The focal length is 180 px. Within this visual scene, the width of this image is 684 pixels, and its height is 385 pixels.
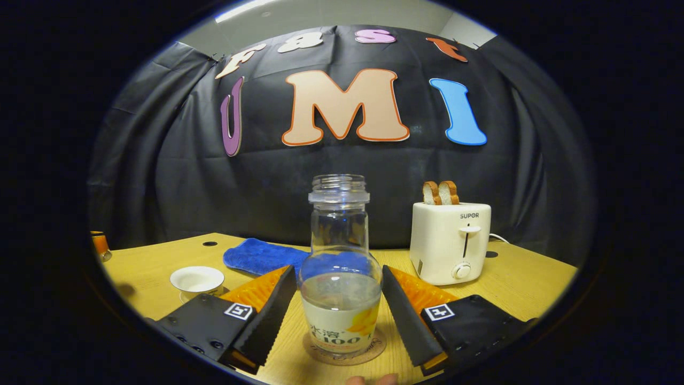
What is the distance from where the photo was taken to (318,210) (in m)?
0.116

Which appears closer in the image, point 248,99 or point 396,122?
point 396,122

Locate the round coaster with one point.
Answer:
(369, 351)

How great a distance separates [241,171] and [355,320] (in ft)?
2.003

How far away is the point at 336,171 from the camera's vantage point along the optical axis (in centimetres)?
49.7

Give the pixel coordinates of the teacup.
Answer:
(197, 279)

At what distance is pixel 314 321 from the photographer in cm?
10.0

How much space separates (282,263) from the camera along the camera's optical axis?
0.317 metres

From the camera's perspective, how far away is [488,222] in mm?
222

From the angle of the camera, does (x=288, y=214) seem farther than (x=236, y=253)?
Yes

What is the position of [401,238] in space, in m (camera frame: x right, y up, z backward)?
(0.183, -0.149, -0.501)

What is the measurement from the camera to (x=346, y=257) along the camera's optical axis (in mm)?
110

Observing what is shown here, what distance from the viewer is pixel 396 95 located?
44.7 centimetres

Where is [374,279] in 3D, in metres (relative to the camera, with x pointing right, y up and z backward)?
(0.023, -0.068, -0.110)

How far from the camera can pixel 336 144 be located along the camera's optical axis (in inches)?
19.12

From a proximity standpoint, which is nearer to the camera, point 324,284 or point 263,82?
point 324,284

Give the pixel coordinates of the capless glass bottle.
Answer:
(339,225)

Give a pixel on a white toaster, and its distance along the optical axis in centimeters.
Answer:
(451, 243), 24.2 centimeters

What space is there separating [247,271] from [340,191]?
0.334 m

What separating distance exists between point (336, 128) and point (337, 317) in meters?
0.503

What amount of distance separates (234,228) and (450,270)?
698 millimetres
